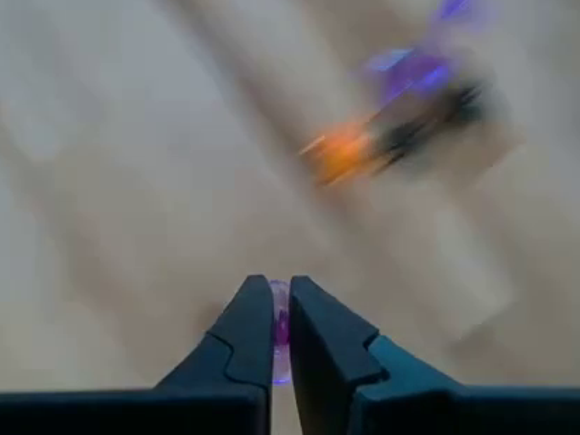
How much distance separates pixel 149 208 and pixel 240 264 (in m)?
0.046

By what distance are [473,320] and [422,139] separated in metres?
0.080

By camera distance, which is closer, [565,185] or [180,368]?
[180,368]

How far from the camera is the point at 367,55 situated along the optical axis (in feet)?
0.684

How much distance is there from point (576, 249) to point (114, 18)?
0.743 feet

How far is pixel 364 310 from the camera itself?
196 mm

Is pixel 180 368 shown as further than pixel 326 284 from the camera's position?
No

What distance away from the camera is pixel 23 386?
0.589 ft

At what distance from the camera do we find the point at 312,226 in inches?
7.79

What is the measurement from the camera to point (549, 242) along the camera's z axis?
206 millimetres

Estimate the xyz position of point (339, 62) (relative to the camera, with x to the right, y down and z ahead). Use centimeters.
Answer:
(2.1, -6.9, 20.7)

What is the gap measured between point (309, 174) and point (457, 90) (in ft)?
0.248

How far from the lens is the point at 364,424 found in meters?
0.057

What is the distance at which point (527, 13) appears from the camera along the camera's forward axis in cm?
21.7

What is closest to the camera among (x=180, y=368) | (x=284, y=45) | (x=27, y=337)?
(x=180, y=368)

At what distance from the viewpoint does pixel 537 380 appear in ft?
0.652

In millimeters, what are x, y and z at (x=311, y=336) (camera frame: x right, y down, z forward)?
(3, 20, 79)

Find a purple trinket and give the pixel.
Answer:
[280,333]
